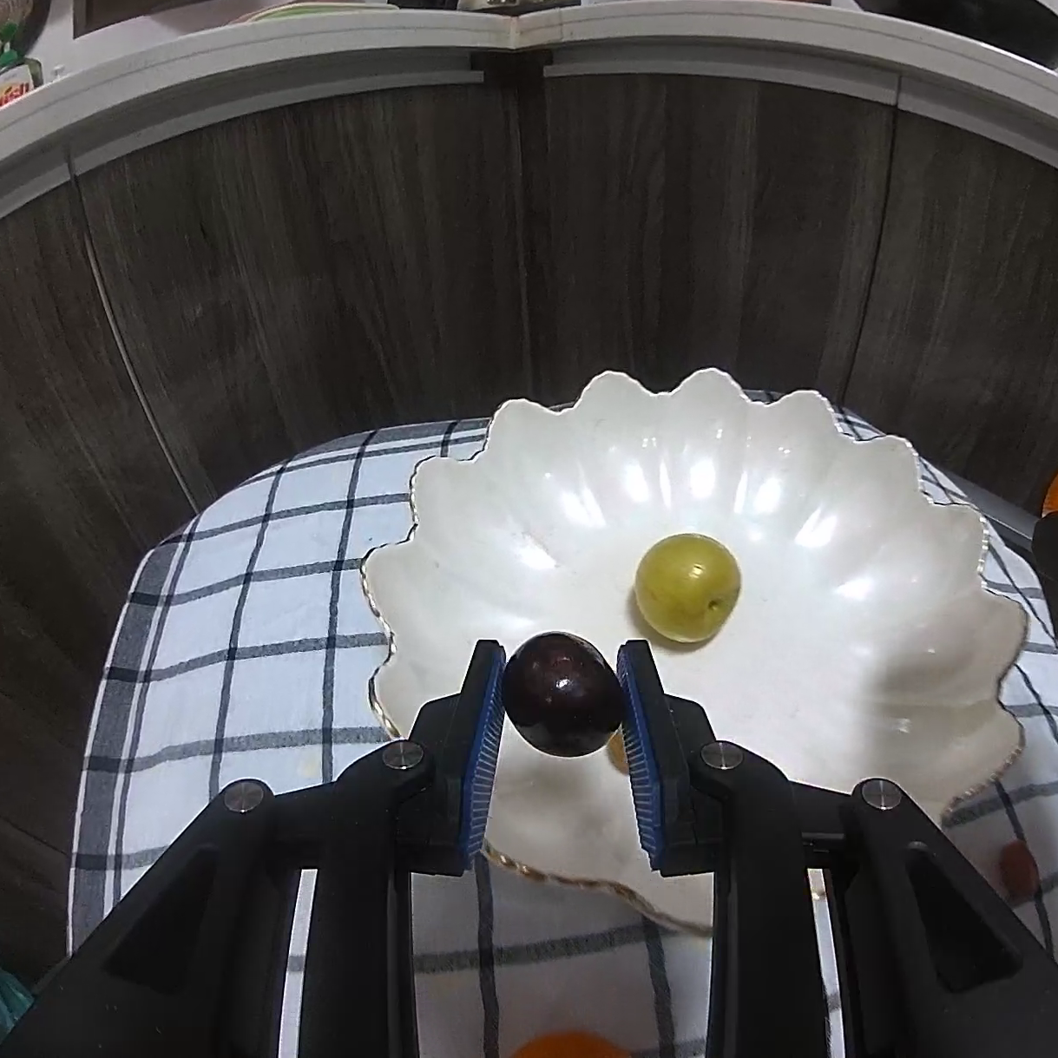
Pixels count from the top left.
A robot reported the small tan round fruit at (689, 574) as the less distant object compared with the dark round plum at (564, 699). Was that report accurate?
no
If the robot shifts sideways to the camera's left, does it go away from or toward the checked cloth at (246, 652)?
toward
